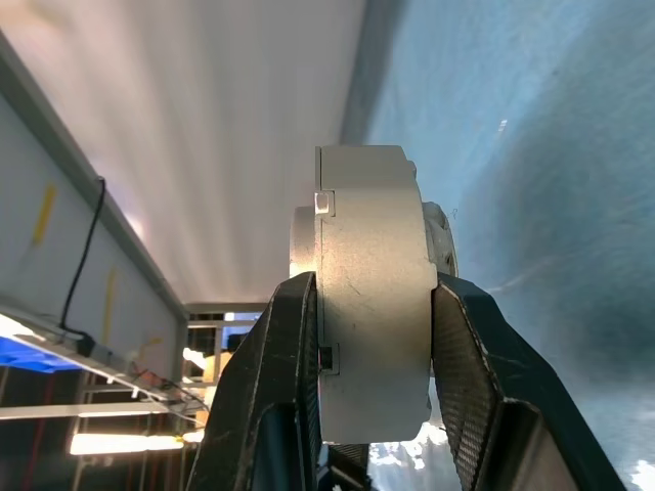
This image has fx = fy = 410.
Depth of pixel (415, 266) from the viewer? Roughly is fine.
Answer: 88 mm
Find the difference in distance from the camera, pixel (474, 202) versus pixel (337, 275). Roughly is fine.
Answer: 121 mm
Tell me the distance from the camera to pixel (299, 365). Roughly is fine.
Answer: 65 mm
